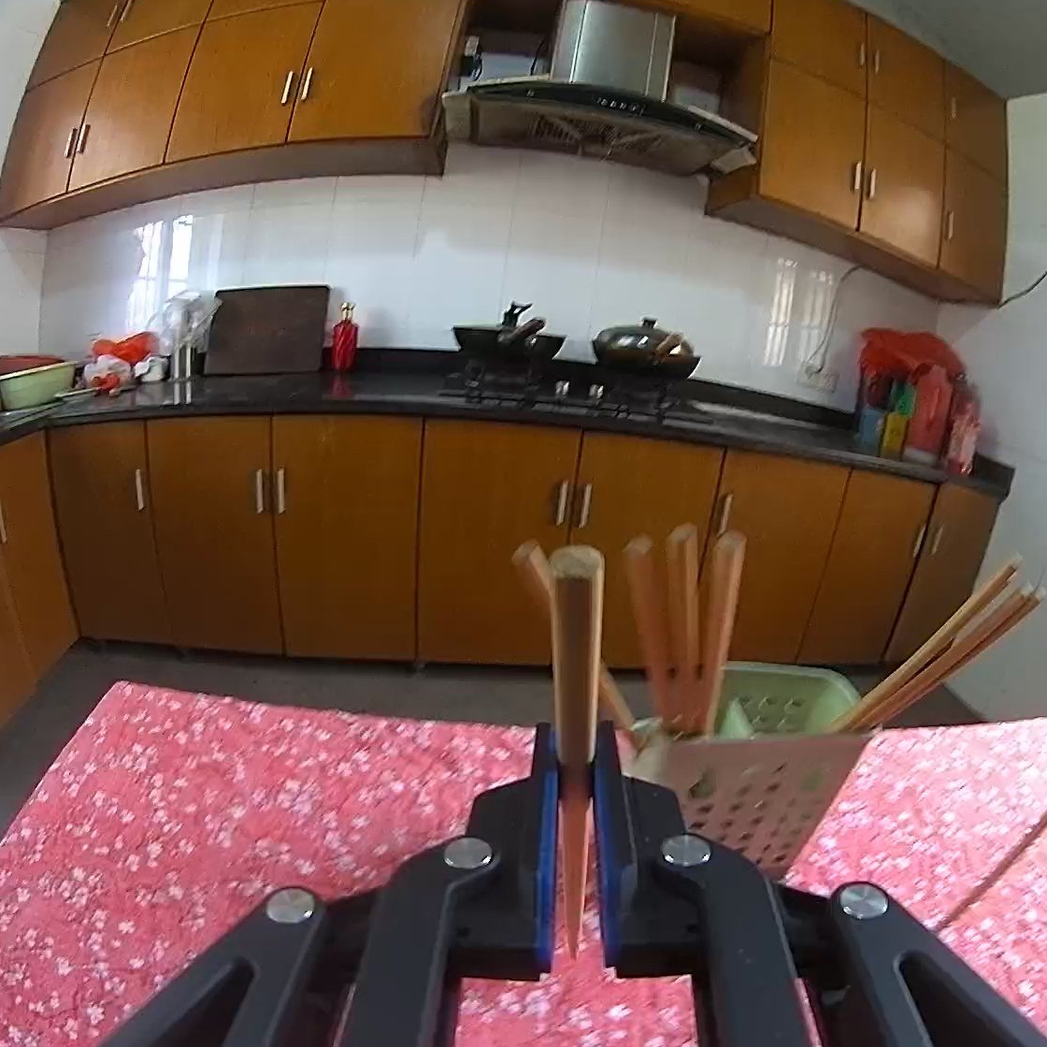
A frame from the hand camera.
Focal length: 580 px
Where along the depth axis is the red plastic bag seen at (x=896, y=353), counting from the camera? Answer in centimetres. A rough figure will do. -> 168
